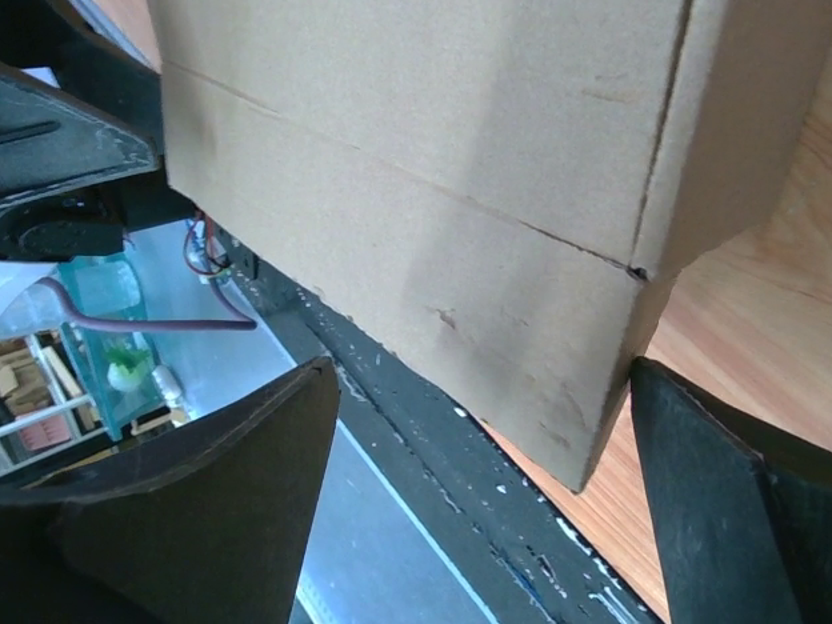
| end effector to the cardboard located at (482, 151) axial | 0.028m |
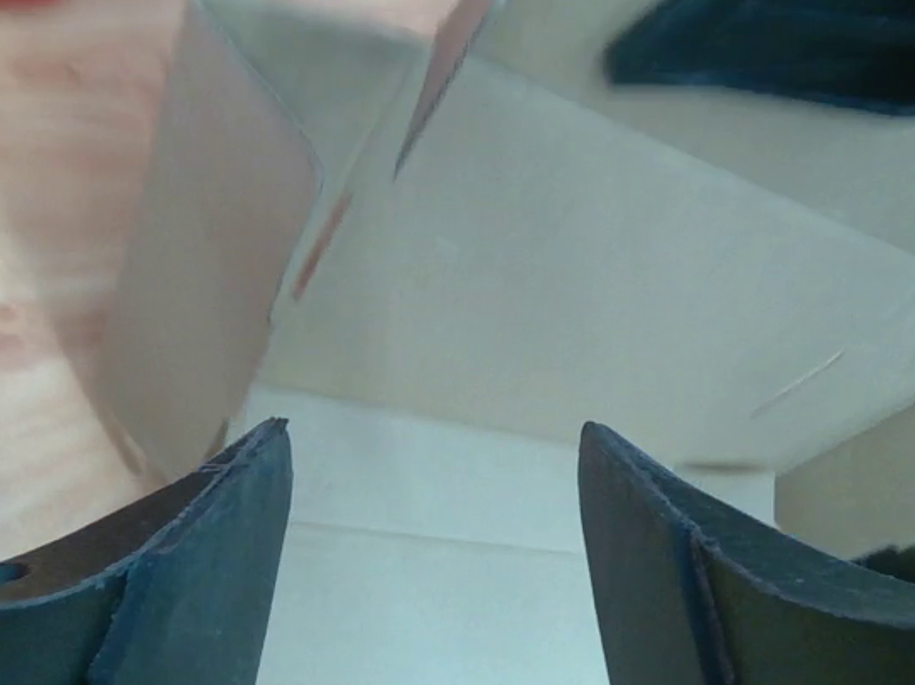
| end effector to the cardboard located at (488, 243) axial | 0.121m |
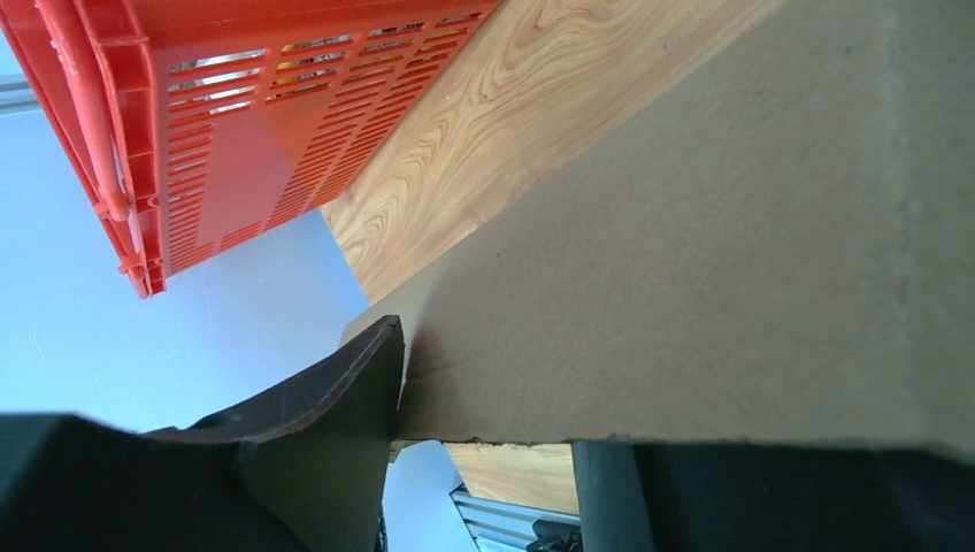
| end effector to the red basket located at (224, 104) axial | 0.135m |
